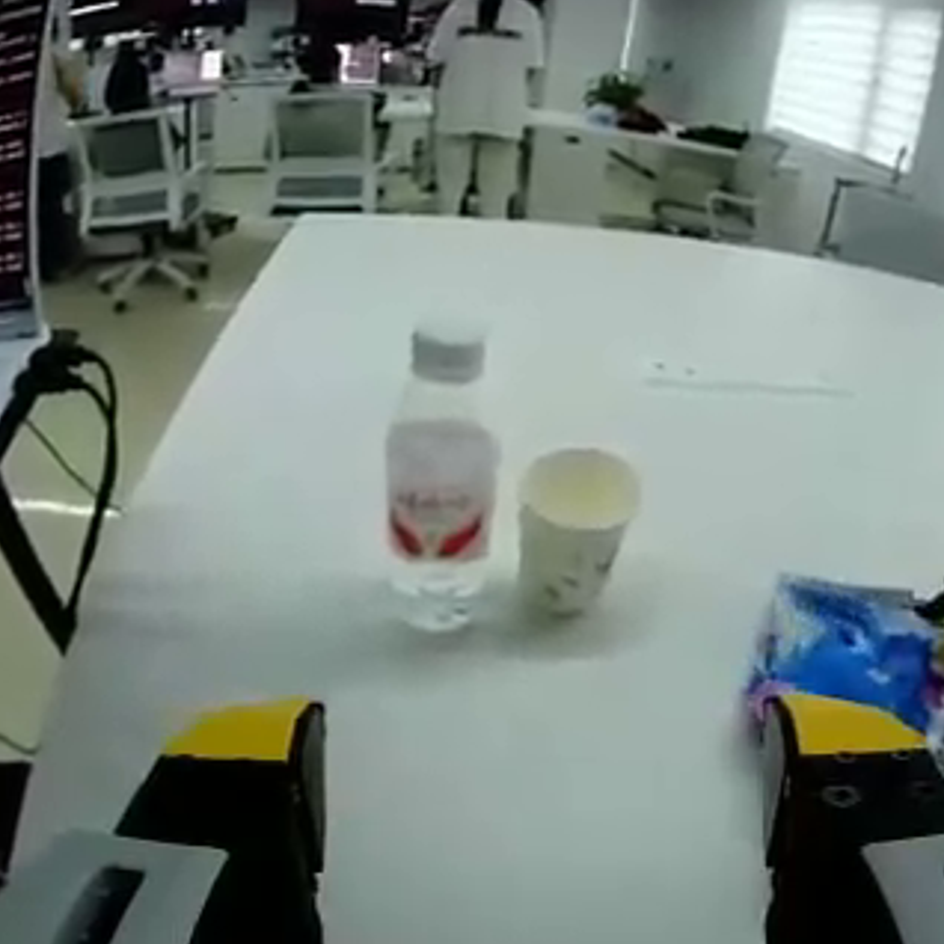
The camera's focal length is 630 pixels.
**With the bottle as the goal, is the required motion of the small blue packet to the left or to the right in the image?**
left

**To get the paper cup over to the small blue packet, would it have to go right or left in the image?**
right

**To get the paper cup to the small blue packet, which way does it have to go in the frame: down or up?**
down

